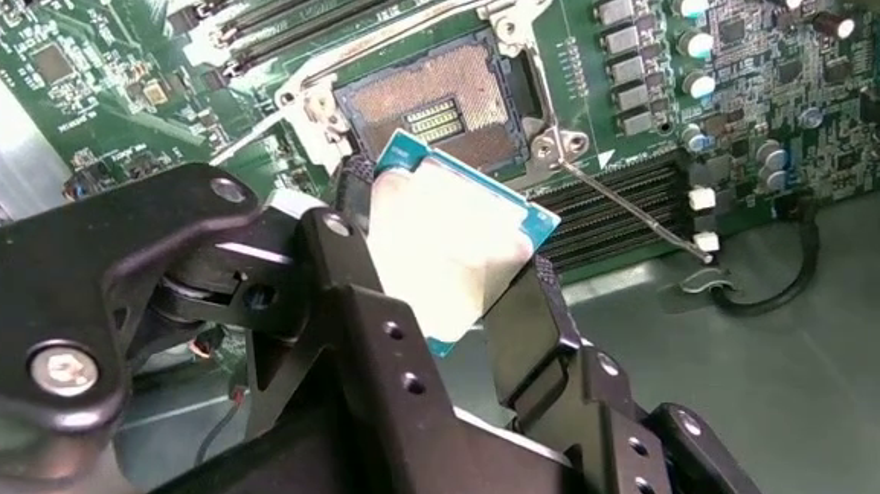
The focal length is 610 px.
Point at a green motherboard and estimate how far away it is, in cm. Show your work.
Location: (668, 60)
Endpoints: (22, 102), (870, 102)
Span in the image = 870 - 22 = 848 px
Real span ≈ 31.2 cm
Depth = focal length * real span / span in the image = 610 * 31.2 / 848 = 22.4 cm
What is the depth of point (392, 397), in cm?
7.5
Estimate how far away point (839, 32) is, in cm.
19.2
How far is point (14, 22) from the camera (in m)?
0.21
